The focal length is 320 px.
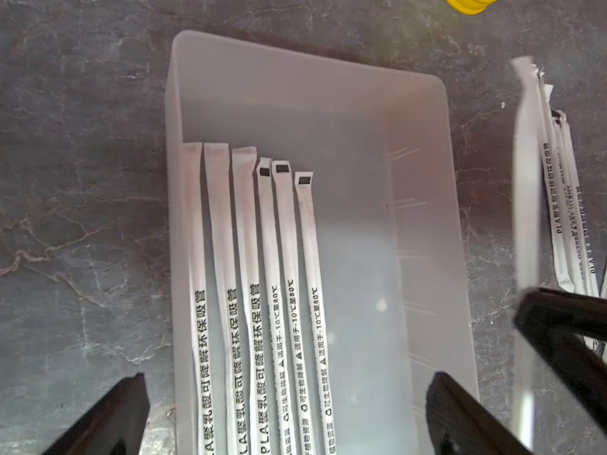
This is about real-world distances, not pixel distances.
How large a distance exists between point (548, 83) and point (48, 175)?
49.2 cm

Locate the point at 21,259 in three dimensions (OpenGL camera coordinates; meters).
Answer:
(-0.141, -0.015, -0.155)

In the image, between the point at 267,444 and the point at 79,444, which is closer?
the point at 79,444

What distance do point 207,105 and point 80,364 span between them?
153 mm

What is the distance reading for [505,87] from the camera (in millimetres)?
346

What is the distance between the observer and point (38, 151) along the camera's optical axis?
159 millimetres

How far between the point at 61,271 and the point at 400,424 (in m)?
0.241

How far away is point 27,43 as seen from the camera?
0.158m

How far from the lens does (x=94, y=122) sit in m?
0.171

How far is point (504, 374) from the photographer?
1.022 feet

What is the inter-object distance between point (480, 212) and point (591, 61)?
12.11 inches

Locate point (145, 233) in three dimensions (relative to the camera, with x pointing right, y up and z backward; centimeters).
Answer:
(-9.1, -0.3, -18.1)

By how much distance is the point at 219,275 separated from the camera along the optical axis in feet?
0.633

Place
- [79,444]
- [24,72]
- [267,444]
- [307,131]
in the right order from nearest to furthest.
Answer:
[79,444], [24,72], [267,444], [307,131]

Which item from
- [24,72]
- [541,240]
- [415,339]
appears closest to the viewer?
[24,72]

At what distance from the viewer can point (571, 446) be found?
1.150 ft

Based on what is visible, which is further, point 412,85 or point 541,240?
point 541,240

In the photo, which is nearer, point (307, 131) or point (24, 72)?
point (24, 72)

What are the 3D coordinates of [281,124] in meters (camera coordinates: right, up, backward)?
(-0.016, 0.068, -0.222)

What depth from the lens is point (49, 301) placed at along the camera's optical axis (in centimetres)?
15.9

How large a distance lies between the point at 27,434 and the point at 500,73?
0.459 metres

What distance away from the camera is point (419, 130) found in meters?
0.235

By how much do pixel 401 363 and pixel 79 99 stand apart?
0.877ft
